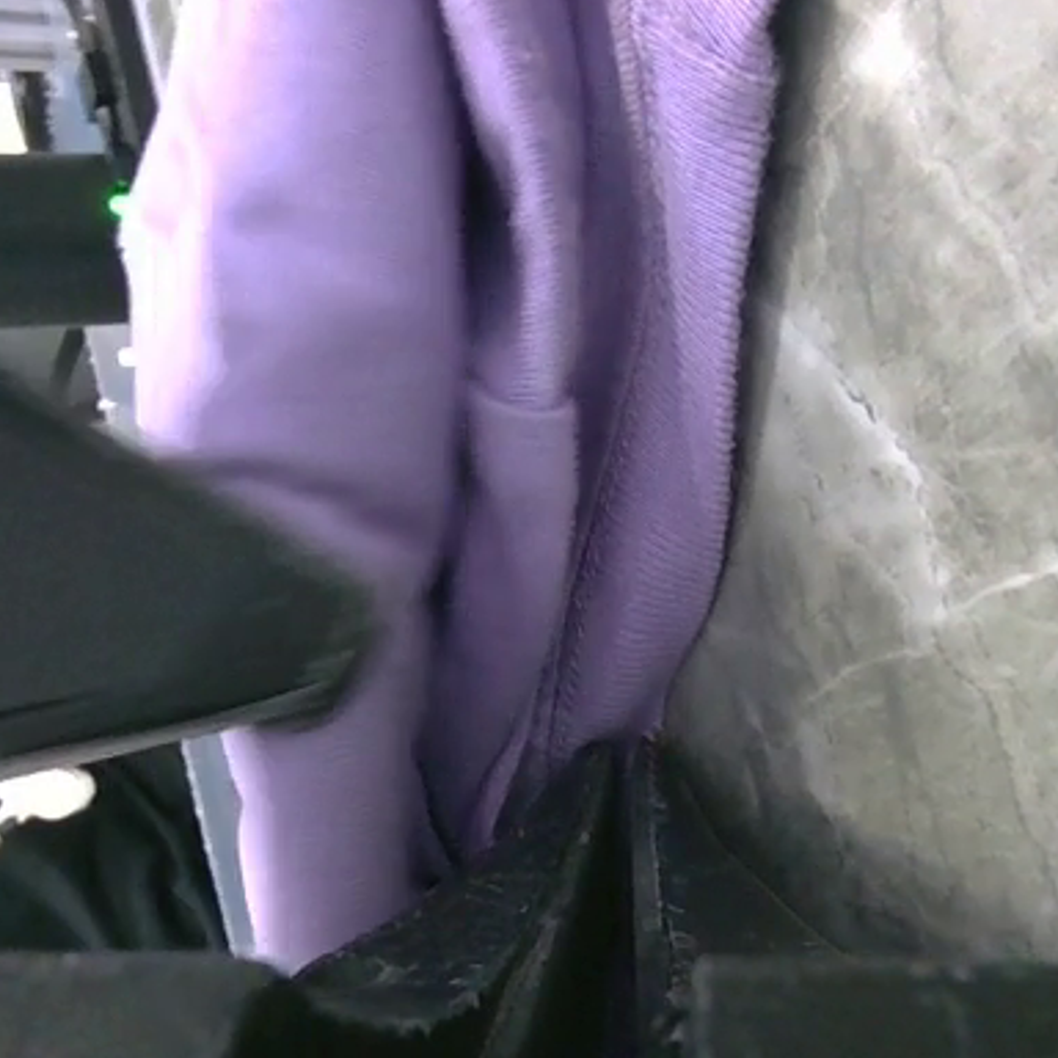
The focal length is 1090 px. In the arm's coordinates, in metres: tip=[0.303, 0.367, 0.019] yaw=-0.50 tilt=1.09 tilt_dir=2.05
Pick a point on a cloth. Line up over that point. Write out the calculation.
Cloth: at (436, 232)
Going straight down, the gripper lands at: (625, 773)
Offset right in the image: about -0.007 m
Offset up in the image: about 0.070 m
Image right, in the arm's axes = (cos(yaw), sin(yaw)) = (cos(-0.50), sin(-0.50)) = (0.878, -0.479)
Image up, in the arm's axes = (-sin(yaw), cos(yaw)) = (0.479, 0.878)
Move = offset right * image right + offset up * image up = -0.007 * (0.878, -0.479) + 0.070 * (0.479, 0.878) = (0.027, 0.065) m
Target = tip + move = (0.303, 0.367) + (0.027, 0.065) = (0.330, 0.432) m
Length of the move = sqrt(0.027^2 + 0.065^2) = 0.070 m
Lined up before moving (within 0.02 m)? 0.070 >= 0.02, so no
